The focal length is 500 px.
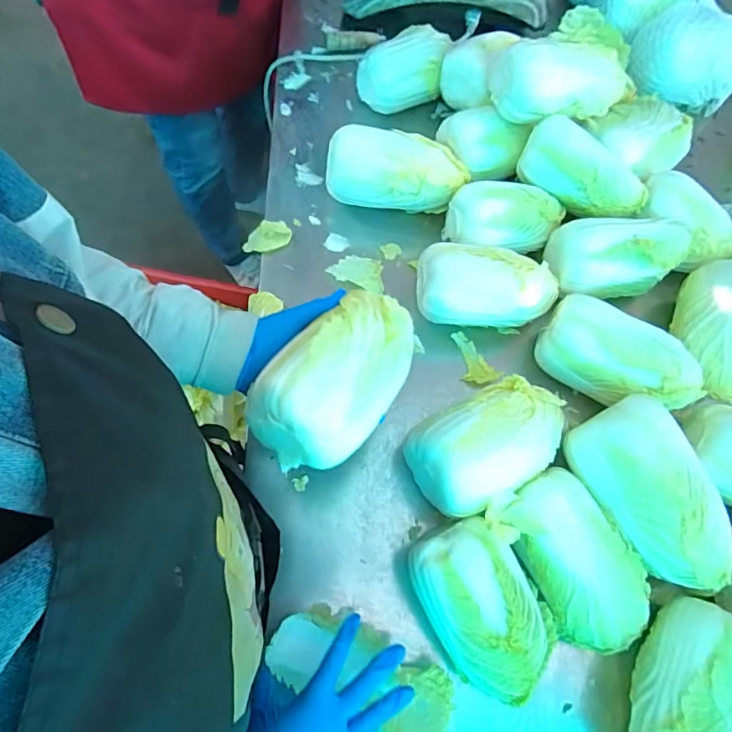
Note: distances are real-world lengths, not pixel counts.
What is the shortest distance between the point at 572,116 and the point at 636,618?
22.62 inches

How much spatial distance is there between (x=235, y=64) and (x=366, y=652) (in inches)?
34.94

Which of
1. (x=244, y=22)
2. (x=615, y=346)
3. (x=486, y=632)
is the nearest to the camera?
(x=486, y=632)

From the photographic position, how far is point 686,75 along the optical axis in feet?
2.432

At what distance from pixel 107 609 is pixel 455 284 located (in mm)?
467

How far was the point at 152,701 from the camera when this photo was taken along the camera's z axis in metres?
0.189

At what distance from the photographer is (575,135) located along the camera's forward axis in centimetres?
62.3

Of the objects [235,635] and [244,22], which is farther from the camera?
[244,22]

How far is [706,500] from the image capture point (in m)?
0.460

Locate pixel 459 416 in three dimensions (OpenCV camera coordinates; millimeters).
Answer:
(92, 50, 492)

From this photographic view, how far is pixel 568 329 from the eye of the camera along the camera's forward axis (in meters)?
0.552

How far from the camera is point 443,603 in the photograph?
0.434 meters

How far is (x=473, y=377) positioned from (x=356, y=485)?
189mm

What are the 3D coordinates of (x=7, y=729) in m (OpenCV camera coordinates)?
(-0.109, 0.110, 0.151)

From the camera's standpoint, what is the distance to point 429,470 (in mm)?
480

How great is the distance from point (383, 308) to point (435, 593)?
254mm

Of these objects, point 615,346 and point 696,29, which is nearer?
point 615,346

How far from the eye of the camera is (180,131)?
967 millimetres

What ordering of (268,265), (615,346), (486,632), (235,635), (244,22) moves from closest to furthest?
1. (235,635)
2. (486,632)
3. (615,346)
4. (268,265)
5. (244,22)

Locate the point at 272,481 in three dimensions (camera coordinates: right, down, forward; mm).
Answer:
(-101, 125, 537)

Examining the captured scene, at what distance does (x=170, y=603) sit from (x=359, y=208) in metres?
0.574

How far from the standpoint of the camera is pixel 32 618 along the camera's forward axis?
149mm

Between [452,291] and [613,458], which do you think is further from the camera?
[452,291]
